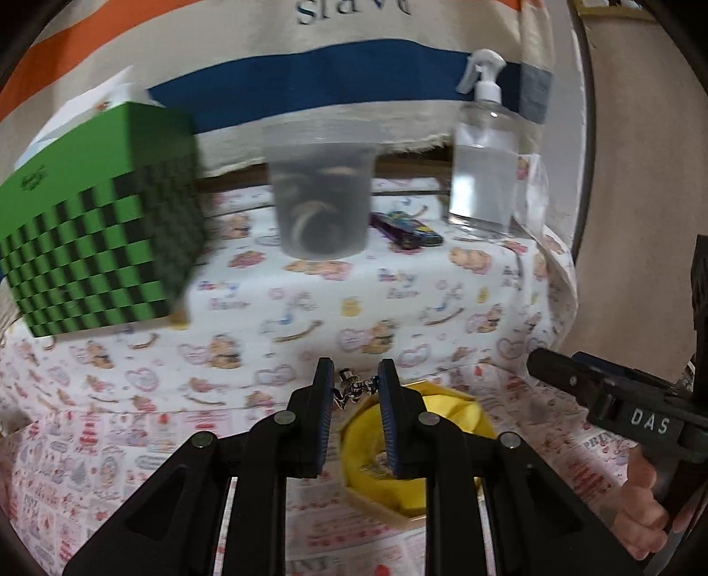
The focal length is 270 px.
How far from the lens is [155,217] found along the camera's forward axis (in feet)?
0.418

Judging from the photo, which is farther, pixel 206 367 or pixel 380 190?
pixel 380 190

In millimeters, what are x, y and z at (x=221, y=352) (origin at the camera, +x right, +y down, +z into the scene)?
(-105, 46, 197)

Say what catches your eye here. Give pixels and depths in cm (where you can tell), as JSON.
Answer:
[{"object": "green checkered box", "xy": [102, 231]}, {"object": "printed cloth", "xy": [310, 310], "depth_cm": 20.0}, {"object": "purple packet", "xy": [405, 228], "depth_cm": 24.4}, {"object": "frosted plastic cup", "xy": [321, 191], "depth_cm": 18.2}, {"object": "clear spray bottle", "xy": [485, 151]}, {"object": "yellow-lined jewelry box", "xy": [447, 412]}]

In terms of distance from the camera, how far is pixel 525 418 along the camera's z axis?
0.239 meters

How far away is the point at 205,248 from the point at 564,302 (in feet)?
1.389

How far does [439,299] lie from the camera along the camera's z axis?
22.9cm

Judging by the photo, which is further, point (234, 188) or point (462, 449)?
point (234, 188)

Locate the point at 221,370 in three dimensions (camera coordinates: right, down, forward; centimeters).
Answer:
(-11.1, 6.3, 20.6)

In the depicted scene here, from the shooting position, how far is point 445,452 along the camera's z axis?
63mm

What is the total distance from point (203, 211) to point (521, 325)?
357 mm

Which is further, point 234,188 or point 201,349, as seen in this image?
point 234,188

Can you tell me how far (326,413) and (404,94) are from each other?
0.266m

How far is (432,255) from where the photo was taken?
217 mm

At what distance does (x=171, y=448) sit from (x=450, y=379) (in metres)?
0.302

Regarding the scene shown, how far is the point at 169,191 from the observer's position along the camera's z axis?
0.147m

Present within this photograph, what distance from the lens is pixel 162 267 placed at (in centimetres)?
13.6

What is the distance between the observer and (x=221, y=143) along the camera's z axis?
0.665 ft
